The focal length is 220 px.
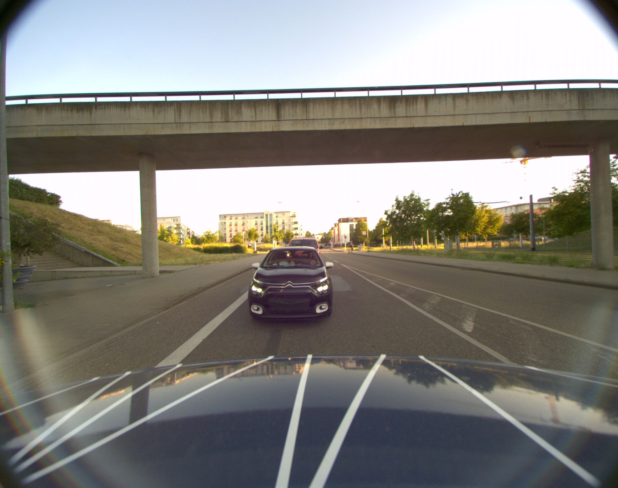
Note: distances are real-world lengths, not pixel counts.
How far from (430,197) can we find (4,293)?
32.0 metres

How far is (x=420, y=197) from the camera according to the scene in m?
27.4

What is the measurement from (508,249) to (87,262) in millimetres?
41308

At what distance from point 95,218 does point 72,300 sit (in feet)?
74.1

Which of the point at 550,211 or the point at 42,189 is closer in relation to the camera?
the point at 42,189

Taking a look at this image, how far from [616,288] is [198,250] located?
39524mm

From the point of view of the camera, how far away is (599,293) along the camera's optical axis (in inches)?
265

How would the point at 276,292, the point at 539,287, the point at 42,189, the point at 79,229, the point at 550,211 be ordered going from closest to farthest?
the point at 276,292
the point at 539,287
the point at 79,229
the point at 42,189
the point at 550,211

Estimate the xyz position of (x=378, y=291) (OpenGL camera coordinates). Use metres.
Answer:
(2.27, -1.51, -7.25)

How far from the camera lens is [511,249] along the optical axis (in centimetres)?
2654

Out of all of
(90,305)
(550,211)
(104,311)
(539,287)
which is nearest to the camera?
(104,311)

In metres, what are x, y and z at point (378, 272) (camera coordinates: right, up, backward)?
(3.69, -1.42, -11.80)

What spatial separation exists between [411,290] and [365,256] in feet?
60.1

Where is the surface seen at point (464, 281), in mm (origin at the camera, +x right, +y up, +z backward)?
(6396, -1454, -8999)

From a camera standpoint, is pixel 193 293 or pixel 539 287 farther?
pixel 539 287

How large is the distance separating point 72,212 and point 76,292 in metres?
20.8

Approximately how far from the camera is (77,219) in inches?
783

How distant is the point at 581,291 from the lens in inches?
274

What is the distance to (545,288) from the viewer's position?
7.52m

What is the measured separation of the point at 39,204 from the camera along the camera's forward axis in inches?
749

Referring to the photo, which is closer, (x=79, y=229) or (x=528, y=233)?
(x=79, y=229)

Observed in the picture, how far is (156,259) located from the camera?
993 centimetres

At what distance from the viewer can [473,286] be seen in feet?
26.0
